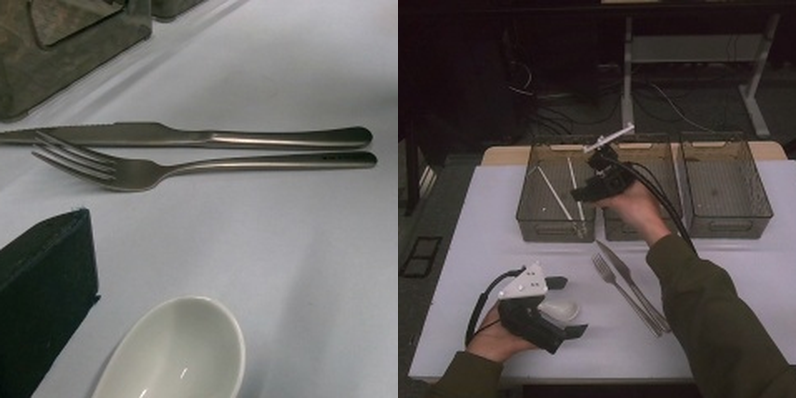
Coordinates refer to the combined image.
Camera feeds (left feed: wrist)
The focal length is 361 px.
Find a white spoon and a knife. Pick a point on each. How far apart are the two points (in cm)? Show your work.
White spoon: pixel (176, 352), depth ≈ 13.8 cm
Knife: pixel (158, 133), depth ≈ 21.7 cm
Offset across the image ≈ 10.1 cm
Depth offset = 21.7 - 13.8 = 7.9 cm
Distance = sqrt(offset across the image^2 + depth offset^2) = sqrt(10.1^2 + 7.9^2) = 12.8 cm
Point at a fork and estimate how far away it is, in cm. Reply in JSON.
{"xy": [158, 168], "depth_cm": 20.0}
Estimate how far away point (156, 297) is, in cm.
15.2
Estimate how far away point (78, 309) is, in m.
0.082
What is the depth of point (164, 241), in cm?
17.1
